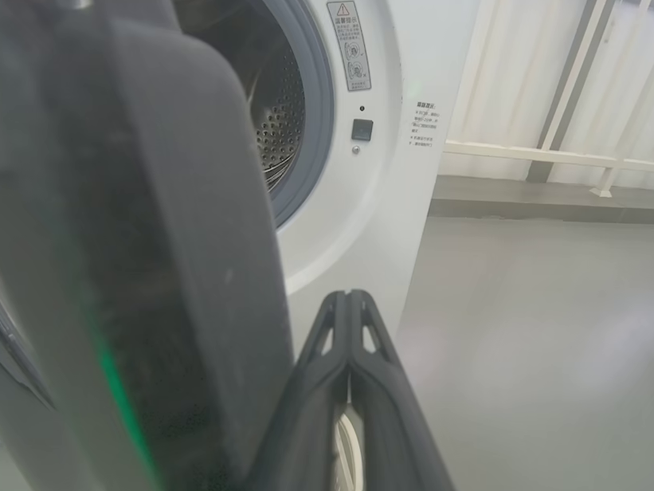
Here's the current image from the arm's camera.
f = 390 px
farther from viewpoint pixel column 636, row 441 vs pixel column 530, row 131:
pixel column 530, row 131
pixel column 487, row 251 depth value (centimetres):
114.2
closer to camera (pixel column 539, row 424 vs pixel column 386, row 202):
pixel column 386, row 202
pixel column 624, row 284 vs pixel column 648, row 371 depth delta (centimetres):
27.4
